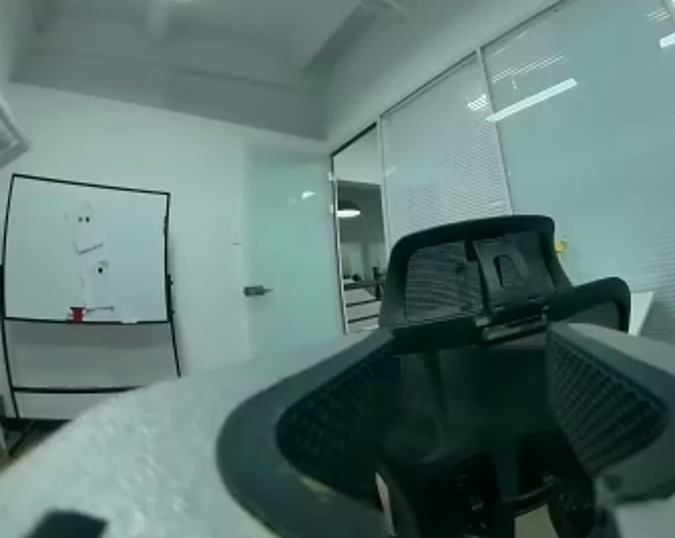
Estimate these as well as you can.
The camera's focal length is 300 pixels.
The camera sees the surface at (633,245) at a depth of three feet.
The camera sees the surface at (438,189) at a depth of six feet.
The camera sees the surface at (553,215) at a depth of four feet.
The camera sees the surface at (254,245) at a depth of ten feet.
